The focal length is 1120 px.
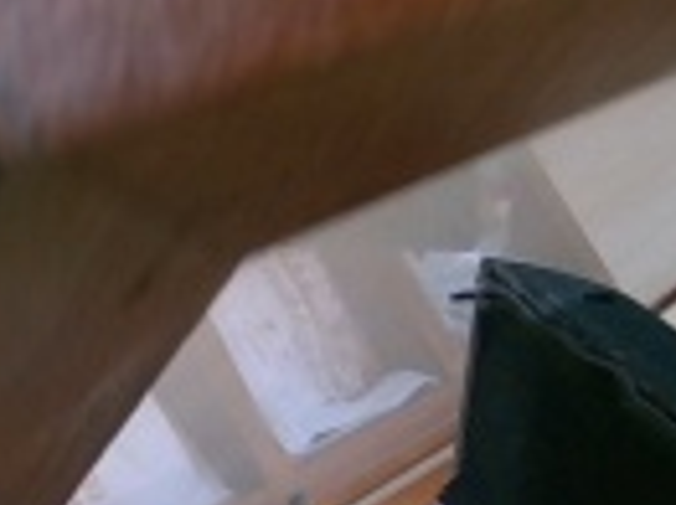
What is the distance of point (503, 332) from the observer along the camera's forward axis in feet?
0.318

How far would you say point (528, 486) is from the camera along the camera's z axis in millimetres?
94

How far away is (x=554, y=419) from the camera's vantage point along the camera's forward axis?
3.60 inches

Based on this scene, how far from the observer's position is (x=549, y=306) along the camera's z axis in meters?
0.095
